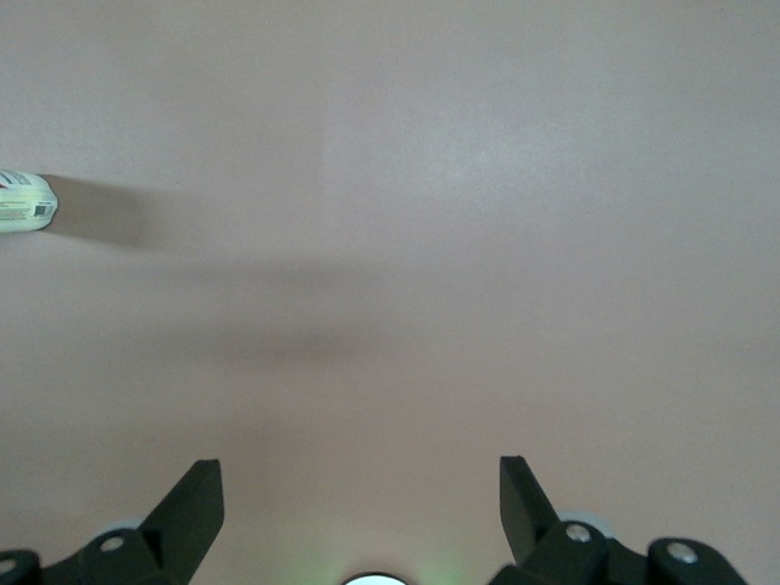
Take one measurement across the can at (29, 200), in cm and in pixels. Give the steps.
Real size ≈ 6.8 cm
Opposite edges: (29, 173), (29, 230)
Size in pixels = 230 - 173 = 57 px
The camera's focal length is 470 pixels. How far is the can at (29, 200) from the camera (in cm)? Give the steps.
Depth = focal length · real size / size in pixels = 470 · 6.8 / 57 = 56.1 cm
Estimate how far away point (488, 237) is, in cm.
60.8
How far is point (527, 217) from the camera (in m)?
0.603
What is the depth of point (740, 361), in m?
0.639
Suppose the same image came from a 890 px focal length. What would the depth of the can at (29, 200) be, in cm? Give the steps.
Depth = focal length · real size / size in pixels = 890 · 6.8 / 57 = 106.2 cm
